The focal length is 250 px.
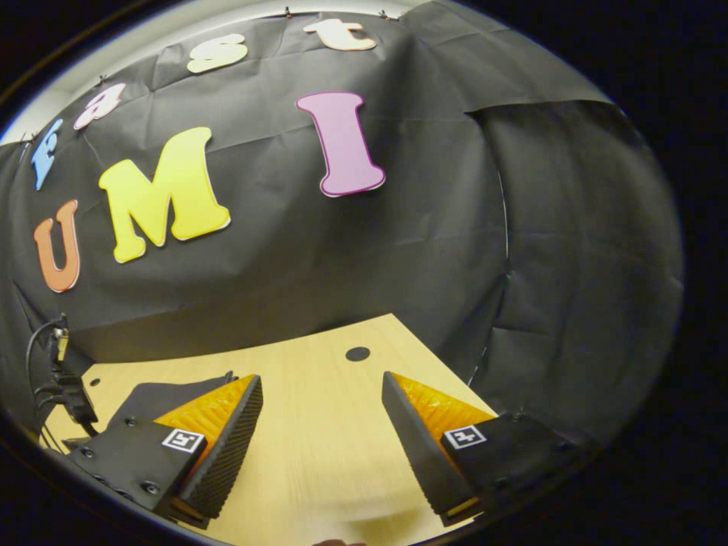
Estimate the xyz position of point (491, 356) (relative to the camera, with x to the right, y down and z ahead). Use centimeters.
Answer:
(51.1, 35.3, 80.2)

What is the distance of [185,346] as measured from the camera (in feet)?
1.697

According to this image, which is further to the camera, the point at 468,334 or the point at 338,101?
the point at 468,334

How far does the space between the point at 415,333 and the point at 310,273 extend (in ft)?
1.257

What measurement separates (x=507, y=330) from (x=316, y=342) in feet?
2.211

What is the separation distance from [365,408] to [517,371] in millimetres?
713

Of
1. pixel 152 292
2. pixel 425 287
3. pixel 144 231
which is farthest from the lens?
pixel 425 287

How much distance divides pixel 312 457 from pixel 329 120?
2.441 ft

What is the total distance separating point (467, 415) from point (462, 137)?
0.816m

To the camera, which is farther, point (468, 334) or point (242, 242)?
point (468, 334)

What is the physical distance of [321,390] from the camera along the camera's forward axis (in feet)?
1.318

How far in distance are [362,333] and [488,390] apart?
67.2 centimetres

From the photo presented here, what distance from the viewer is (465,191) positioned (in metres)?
0.654

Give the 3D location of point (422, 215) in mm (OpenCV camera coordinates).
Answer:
(170, -181, 659)

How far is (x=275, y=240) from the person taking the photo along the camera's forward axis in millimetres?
510

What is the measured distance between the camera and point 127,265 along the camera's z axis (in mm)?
392

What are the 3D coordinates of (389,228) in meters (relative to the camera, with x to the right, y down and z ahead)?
(0.070, -0.132, 0.632)

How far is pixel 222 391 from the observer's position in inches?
4.01

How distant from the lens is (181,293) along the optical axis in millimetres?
464

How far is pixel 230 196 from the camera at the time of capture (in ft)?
1.481

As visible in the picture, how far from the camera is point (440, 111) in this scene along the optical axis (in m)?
0.585

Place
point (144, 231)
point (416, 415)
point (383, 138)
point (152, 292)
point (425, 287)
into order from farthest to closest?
point (425, 287) > point (383, 138) > point (152, 292) > point (144, 231) > point (416, 415)

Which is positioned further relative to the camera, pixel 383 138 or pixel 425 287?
pixel 425 287
